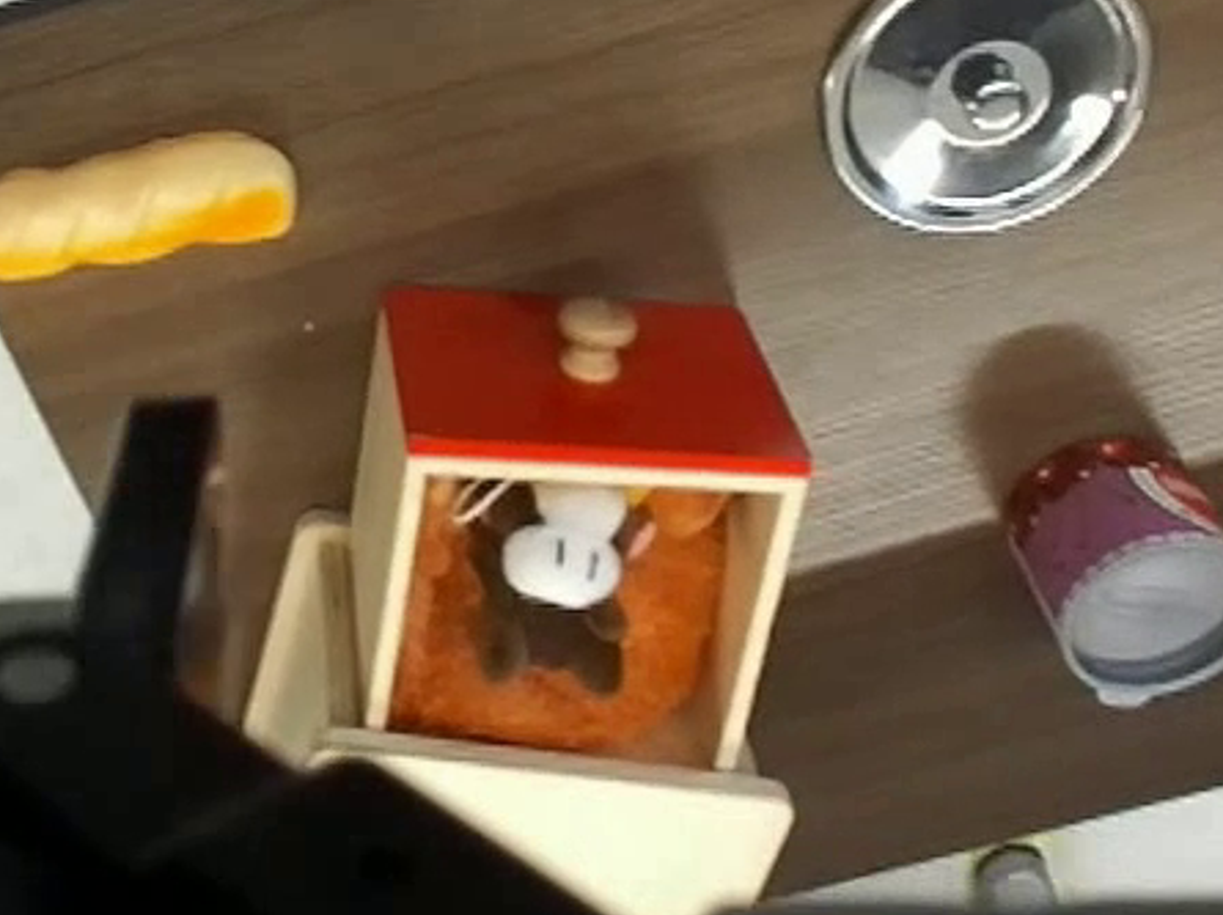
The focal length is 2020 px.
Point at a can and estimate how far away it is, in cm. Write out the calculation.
Pixel: (1133, 575)
Opposite edges: (1047, 459), (1209, 681)
Size in pixels = sqrt((1209 - 1047)^2 + (681 - 459)^2) = 275 px
Real size ≈ 8.5 cm
Distance = focal length * real size / size in pixels = 2020 * 8.5 / 275 = 62.4 cm
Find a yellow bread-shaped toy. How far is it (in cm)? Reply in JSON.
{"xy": [127, 210], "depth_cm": 59.3}
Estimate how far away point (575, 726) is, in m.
0.62
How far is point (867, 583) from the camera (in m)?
0.70
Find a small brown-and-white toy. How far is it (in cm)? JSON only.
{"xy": [567, 561], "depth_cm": 60.5}
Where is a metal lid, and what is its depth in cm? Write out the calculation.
Pixel: (990, 83)
Opposite edges: (823, 85), (1144, 85)
Size in pixels = 1144 - 823 = 321 px
Real size ≈ 9.5 cm
Distance = focal length * real size / size in pixels = 2020 * 9.5 / 321 = 59.8 cm
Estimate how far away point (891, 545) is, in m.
0.70
